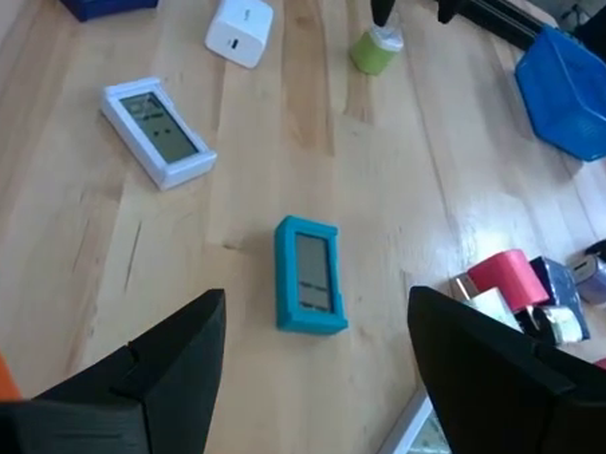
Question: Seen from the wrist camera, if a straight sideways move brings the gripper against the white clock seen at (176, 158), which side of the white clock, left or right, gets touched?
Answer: right

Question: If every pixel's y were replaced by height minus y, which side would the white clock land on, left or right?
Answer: left

